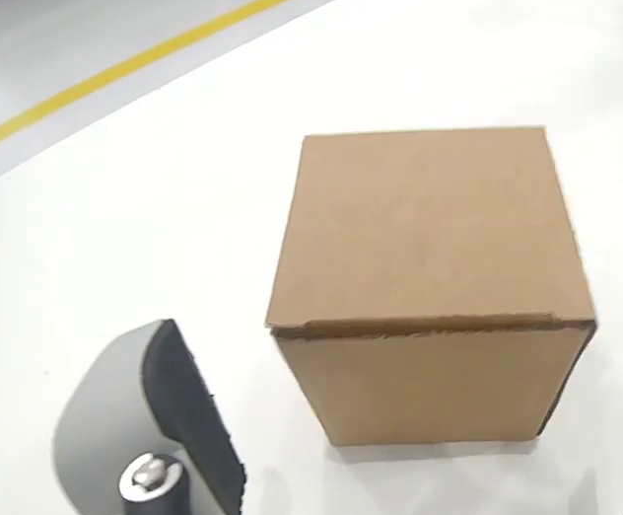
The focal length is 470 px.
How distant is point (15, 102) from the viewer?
181.1cm

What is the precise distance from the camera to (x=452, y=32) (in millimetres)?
366

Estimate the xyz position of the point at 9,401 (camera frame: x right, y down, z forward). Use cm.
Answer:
(-13.8, 6.6, 23.6)

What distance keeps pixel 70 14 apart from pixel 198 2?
0.535 m

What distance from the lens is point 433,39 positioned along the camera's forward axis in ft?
1.193

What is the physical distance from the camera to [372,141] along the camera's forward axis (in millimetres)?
165

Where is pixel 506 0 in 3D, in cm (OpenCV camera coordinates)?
(15.4, -20.7, 38.4)

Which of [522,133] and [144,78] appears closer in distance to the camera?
[522,133]

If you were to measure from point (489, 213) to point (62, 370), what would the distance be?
0.687 ft

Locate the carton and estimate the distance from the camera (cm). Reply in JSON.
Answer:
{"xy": [432, 291], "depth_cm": 11.8}

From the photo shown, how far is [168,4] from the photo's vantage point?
209.8 centimetres

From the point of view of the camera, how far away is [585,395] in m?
0.168

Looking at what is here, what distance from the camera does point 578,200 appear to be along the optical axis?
0.781ft

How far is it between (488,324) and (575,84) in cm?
26.6

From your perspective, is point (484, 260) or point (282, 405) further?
point (282, 405)

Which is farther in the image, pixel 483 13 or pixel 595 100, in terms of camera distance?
pixel 483 13

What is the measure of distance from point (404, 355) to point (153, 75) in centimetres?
181.7

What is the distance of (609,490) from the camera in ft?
0.466
